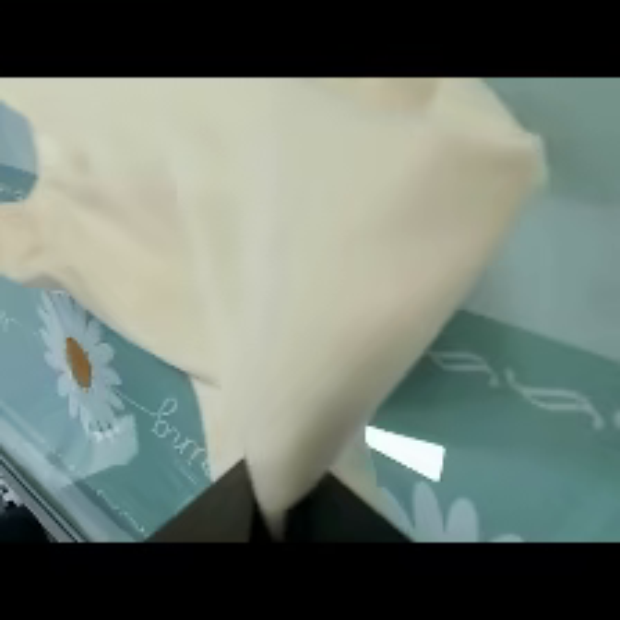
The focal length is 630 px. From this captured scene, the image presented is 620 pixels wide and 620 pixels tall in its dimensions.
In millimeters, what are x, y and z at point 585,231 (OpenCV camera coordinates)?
(85, -31, 172)

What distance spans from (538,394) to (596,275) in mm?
43

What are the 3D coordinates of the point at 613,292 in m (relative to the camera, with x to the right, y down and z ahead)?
(0.093, -0.014, 0.172)

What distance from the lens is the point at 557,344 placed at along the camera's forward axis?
0.189m

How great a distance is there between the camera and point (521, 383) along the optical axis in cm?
20.2

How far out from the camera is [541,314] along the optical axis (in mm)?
190

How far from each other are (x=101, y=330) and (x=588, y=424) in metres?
0.320

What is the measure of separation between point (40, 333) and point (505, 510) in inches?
15.61

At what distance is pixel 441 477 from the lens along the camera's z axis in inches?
9.55

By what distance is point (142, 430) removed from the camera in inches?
17.07

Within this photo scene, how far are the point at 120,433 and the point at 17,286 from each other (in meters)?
0.152

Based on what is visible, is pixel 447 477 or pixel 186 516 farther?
pixel 447 477

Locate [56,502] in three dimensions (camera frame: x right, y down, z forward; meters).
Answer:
(-0.199, 0.148, 0.594)

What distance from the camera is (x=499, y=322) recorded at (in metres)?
0.202

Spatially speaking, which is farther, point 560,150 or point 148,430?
point 148,430

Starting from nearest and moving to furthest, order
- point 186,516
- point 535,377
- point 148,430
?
point 186,516 < point 535,377 < point 148,430

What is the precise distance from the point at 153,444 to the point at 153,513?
6.6cm

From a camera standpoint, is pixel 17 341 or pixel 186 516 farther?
pixel 17 341

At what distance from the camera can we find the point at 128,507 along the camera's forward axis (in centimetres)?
49.5

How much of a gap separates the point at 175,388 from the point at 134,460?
0.349ft

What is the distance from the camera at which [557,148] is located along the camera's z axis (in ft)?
0.562

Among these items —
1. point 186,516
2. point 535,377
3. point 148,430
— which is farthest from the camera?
point 148,430

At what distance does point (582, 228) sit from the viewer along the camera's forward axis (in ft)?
0.565
